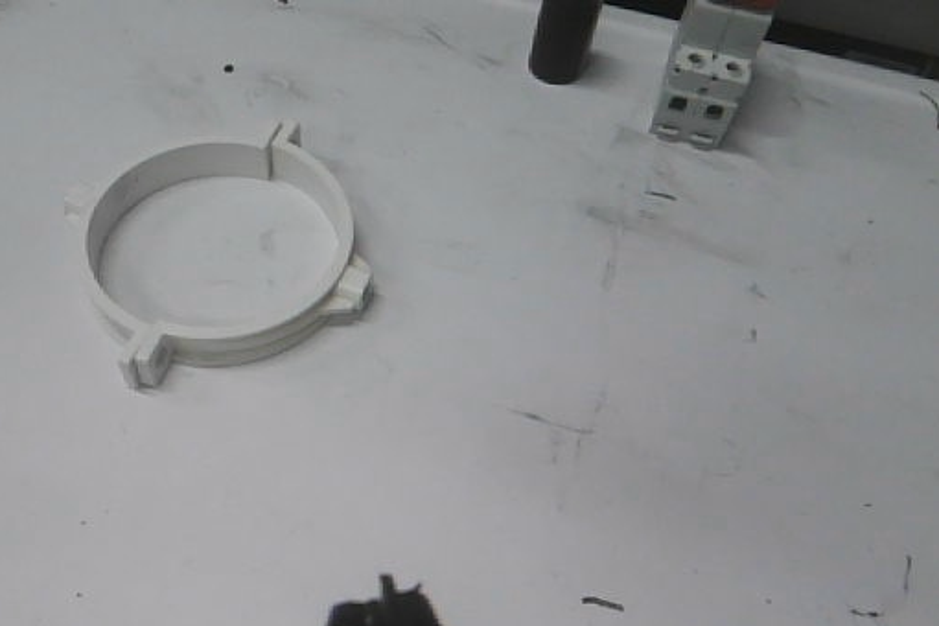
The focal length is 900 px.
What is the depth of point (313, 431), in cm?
37.6
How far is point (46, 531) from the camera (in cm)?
35.0
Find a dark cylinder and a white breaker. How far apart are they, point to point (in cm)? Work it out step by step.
Dark cylinder: pixel (564, 32), depth: about 45.6 cm
White breaker: pixel (718, 35), depth: about 42.6 cm
Offset in the image plane: about 6.7 cm
Depth offset = 45.6 - 42.6 = 3.0 cm
Total distance = sqrt(offset in the image plane^2 + depth offset^2) = sqrt(6.7^2 + 3.0^2) = 7.3 cm
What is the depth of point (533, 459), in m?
0.37
